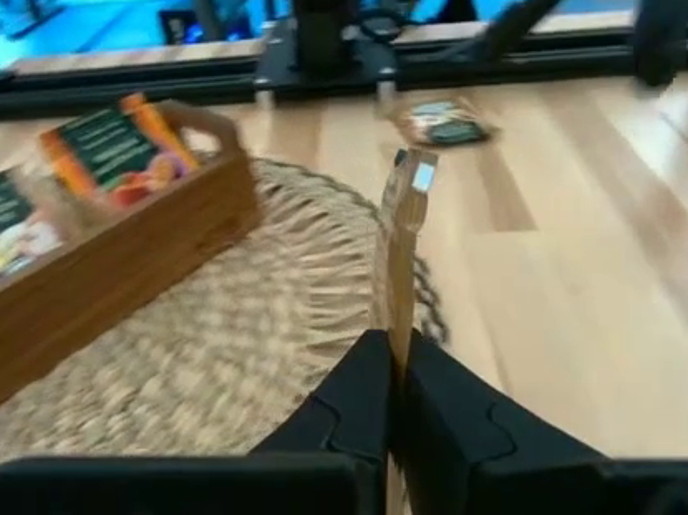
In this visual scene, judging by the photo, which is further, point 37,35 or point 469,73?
point 37,35

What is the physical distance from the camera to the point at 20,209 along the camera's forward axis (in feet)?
0.866

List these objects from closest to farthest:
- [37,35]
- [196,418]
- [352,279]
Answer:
1. [196,418]
2. [352,279]
3. [37,35]

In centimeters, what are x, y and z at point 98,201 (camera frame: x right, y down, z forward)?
(-12.8, -2.9, 28.0)

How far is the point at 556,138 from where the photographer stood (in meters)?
0.395

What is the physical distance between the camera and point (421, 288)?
276 mm

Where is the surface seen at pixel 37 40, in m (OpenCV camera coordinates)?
(-1.945, -1.376, 3.388)

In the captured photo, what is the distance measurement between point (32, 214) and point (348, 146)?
222mm

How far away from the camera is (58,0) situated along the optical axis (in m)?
4.004

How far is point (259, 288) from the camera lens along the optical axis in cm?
28.2

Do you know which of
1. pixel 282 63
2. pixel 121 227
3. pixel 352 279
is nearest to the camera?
pixel 121 227

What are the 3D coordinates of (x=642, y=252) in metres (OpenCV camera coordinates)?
(0.161, -0.003, 0.288)

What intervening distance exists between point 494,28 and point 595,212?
0.216m

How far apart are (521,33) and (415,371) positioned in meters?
0.442

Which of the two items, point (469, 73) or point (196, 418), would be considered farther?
point (469, 73)

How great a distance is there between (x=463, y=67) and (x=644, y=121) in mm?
152

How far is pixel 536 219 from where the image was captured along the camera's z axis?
12.58 inches

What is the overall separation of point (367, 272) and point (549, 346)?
0.097 metres

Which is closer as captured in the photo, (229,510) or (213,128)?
(229,510)

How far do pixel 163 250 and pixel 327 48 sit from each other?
0.269 metres

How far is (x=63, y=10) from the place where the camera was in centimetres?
387.3

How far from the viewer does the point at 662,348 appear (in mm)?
237

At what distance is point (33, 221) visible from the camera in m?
0.263
